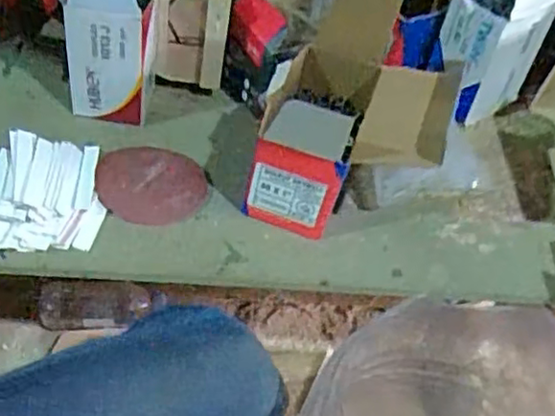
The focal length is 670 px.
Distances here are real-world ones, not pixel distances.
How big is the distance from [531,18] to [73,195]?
0.44 metres

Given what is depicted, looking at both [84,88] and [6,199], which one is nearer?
[6,199]

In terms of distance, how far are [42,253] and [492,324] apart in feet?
1.19

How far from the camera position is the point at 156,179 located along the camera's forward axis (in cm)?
58.9

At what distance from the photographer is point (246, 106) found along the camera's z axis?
67.8cm

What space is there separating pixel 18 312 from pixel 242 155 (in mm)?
342

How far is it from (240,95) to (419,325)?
0.29 m

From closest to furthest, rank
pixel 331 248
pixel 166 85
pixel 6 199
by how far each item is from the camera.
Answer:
pixel 6 199, pixel 331 248, pixel 166 85

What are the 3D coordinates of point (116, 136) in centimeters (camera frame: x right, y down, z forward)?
(-15.2, -6.8, 62.1)

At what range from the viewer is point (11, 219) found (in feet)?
1.71

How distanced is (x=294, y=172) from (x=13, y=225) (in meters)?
0.23

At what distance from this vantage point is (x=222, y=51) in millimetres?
658

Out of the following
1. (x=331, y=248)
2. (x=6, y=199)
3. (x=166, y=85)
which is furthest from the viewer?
(x=166, y=85)

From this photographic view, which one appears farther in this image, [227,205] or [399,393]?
[399,393]

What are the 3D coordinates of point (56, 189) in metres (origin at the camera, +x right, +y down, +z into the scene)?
(-0.187, -0.017, 0.546)

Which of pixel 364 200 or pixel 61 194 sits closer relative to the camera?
pixel 61 194

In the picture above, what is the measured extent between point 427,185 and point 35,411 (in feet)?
1.31

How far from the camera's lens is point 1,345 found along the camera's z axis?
2.381 ft

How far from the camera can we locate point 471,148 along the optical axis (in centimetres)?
68.3

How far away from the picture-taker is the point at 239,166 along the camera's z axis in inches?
24.21

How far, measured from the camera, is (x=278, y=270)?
555mm

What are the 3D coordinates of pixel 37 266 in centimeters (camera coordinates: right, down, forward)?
(-19.4, 4.7, 51.7)

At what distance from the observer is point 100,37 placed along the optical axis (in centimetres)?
56.5
